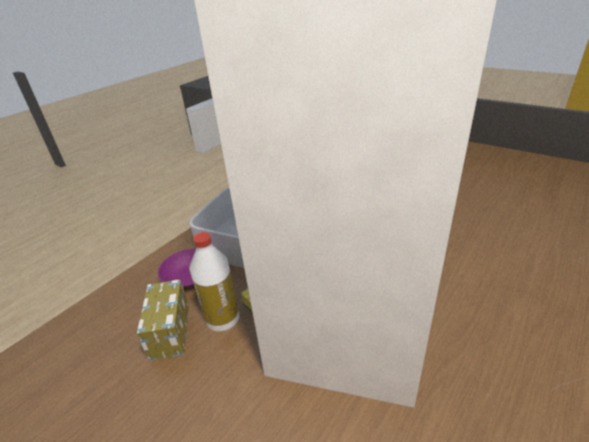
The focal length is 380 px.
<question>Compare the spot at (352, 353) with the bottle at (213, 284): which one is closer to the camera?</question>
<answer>the spot at (352, 353)</answer>
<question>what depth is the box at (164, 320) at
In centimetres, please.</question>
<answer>69.1 centimeters</answer>
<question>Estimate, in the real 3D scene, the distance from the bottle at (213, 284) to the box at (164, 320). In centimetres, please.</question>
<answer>10.9 centimeters</answer>
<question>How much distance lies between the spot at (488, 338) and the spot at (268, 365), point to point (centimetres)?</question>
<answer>40.5 centimeters</answer>
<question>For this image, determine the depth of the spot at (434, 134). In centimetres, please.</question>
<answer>36.0 centimeters</answer>
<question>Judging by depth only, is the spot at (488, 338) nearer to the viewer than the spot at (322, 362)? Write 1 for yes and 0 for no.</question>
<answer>0</answer>
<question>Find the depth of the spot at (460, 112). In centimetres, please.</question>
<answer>34.3 centimeters</answer>
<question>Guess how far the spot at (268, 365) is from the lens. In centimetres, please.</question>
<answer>65.3 centimeters</answer>
